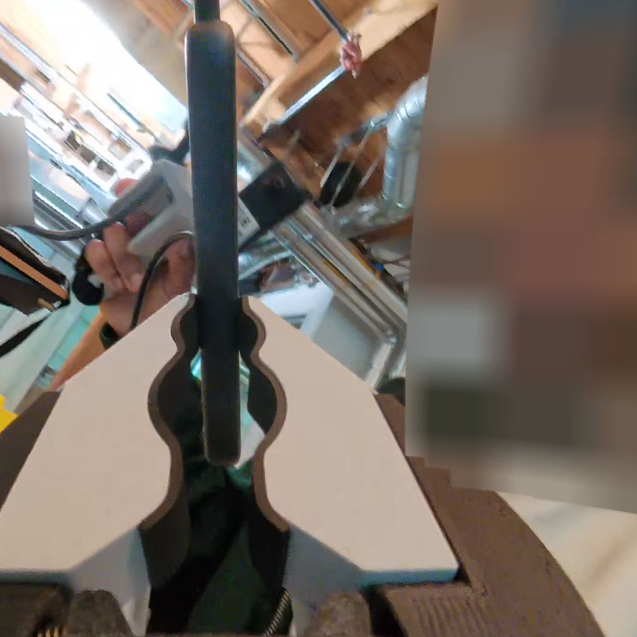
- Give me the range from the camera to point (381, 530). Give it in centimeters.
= 7.1
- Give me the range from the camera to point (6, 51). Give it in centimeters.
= 426.6
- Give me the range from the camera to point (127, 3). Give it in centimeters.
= 256.2
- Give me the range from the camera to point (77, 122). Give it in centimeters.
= 434.5
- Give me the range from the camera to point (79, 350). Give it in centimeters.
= 274.4
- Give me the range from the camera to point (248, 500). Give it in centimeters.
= 41.3
